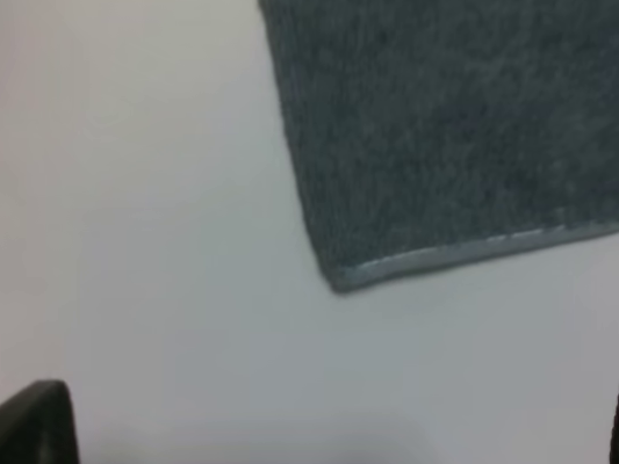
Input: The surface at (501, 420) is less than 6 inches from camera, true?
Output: no
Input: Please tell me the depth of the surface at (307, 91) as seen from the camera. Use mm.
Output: 222 millimeters
